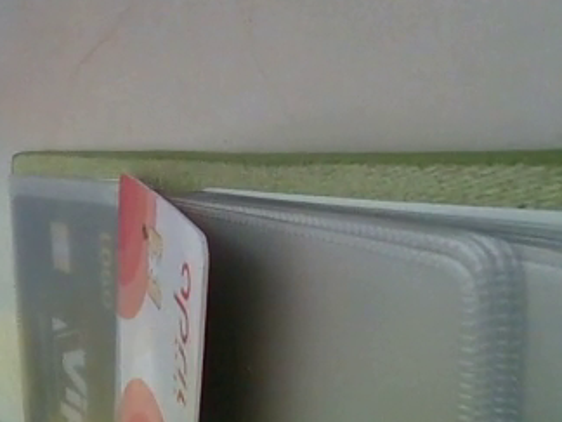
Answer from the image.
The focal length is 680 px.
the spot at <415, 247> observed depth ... 8.0 cm.
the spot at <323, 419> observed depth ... 9.1 cm.
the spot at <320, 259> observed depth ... 9.0 cm.
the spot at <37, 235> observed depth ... 15.7 cm.
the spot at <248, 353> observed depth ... 10.1 cm.
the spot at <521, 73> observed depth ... 7.2 cm.
